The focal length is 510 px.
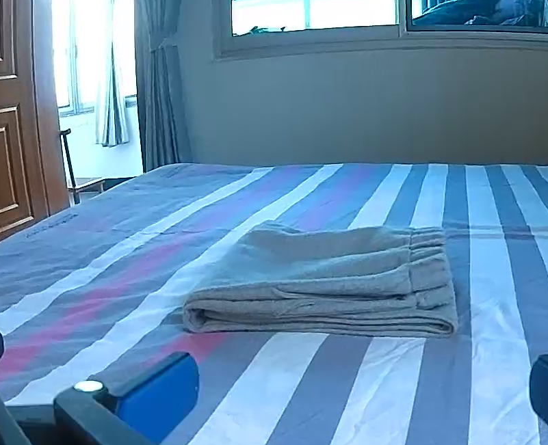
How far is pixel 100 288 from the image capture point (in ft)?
2.164

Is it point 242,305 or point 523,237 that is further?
point 523,237

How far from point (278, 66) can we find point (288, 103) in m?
0.163

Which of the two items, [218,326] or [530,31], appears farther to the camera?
[530,31]

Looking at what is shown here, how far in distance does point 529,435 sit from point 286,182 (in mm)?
966

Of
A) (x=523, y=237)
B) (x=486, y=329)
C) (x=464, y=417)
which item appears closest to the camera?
(x=464, y=417)

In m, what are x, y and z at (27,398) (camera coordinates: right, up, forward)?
(-0.232, -0.155, 0.407)

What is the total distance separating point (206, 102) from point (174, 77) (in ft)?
0.601

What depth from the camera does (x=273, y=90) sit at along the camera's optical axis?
2077 mm

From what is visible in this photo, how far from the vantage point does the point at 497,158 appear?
189.6 centimetres

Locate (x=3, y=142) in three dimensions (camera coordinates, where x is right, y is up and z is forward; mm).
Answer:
(-1359, 395, 2257)

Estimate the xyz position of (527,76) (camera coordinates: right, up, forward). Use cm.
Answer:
(99.5, 60.4, 180.7)

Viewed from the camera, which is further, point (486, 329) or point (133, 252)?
point (133, 252)

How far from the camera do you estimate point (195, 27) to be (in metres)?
2.111

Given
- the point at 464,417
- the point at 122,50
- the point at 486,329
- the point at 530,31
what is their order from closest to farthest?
the point at 464,417
the point at 486,329
the point at 530,31
the point at 122,50

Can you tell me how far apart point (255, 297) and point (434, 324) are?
187 mm

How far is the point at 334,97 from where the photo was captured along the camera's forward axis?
2022 mm

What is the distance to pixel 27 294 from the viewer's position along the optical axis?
66.0 cm

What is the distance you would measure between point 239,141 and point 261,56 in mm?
369

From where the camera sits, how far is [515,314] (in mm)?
480

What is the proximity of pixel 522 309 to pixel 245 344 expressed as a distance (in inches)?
11.44

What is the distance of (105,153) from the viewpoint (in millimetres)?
3858

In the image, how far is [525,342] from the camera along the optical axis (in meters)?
0.427
